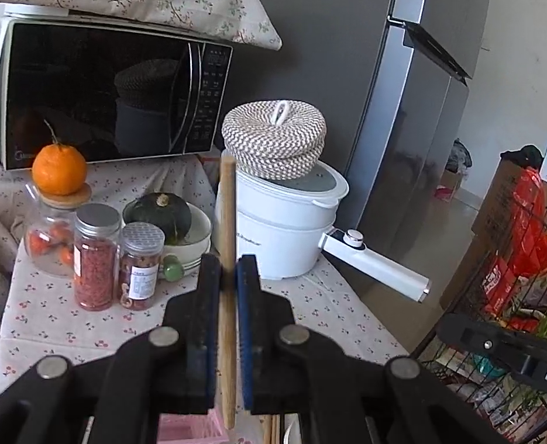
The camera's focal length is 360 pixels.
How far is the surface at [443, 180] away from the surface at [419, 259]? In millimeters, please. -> 1206 mm
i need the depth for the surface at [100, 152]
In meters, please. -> 0.583 m
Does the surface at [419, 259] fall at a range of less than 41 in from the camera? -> No
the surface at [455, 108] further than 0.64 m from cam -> Yes
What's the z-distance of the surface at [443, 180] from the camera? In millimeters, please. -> 2514 mm
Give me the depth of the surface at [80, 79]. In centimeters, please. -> 47.8 cm
